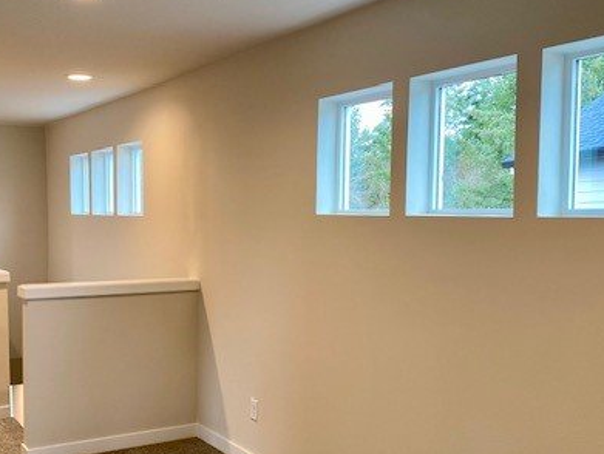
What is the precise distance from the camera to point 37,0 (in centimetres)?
314

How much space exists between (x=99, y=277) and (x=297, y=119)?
315 cm

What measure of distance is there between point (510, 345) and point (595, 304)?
37 cm

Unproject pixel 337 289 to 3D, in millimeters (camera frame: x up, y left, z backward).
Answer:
(-281, -158, -3428)

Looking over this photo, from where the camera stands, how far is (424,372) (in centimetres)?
294

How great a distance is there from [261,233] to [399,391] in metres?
1.27

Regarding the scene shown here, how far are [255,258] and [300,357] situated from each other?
0.64 meters

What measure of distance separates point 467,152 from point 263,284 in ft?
4.73

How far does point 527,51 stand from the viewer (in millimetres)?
2555

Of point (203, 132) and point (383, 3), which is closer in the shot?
point (383, 3)

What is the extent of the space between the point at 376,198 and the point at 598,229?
127cm

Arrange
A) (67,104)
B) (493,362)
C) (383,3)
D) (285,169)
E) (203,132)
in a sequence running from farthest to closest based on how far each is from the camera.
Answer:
(67,104) > (203,132) > (285,169) > (383,3) > (493,362)

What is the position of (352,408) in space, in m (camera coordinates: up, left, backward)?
(-0.80, -0.22, -3.34)

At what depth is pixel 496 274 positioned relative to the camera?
2632mm

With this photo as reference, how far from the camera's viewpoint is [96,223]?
6335 millimetres

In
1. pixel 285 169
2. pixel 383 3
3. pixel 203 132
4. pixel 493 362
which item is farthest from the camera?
pixel 203 132

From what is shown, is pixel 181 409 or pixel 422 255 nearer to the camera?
pixel 422 255

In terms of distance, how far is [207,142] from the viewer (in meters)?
4.53

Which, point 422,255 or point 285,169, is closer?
point 422,255

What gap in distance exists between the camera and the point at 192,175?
471 centimetres

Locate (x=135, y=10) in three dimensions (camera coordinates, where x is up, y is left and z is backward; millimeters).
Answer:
(920, 710, -3304)

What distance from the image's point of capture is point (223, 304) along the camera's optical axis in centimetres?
437

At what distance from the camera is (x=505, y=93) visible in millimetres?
2818
